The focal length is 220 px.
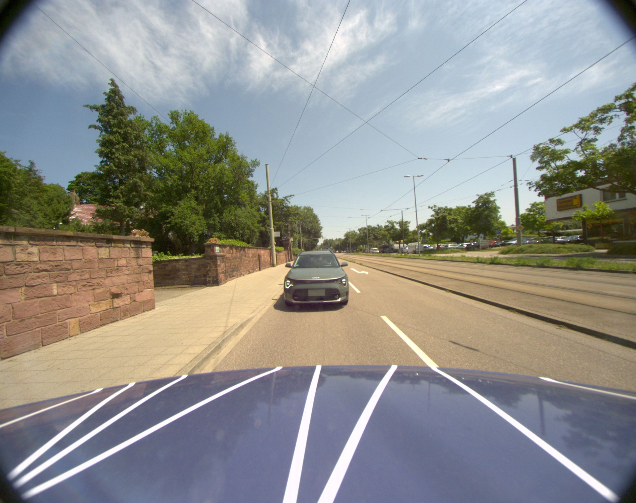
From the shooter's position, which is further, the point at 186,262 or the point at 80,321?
the point at 186,262

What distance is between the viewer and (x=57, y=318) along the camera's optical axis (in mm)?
3940

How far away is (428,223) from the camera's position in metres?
45.3

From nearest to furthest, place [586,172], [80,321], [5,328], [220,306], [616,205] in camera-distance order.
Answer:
[5,328] < [80,321] < [220,306] < [586,172] < [616,205]

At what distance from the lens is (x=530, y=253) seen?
878 inches

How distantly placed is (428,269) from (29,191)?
127ft

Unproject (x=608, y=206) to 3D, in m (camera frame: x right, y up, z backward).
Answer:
(28.42, 4.63, -21.96)

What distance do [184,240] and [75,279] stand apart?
133 feet

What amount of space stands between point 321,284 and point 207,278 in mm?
7275

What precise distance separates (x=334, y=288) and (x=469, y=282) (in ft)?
23.6

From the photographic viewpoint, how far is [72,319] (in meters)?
4.18

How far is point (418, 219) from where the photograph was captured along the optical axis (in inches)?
1079

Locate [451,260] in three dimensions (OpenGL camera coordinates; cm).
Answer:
(1141, -54, -1927)

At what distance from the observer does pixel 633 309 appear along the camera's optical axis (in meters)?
4.91

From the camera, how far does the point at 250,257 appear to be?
16.4m

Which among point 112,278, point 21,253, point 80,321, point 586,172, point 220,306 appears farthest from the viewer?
point 586,172

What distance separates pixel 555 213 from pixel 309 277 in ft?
118

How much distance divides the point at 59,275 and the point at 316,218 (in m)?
73.3

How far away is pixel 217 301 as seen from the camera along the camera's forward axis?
312 inches

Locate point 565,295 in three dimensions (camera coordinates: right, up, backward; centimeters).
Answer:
(712, -119, -645)

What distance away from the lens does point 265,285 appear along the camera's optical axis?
11120 millimetres

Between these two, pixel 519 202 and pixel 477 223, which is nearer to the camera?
pixel 519 202

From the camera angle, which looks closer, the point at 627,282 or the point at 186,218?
the point at 627,282
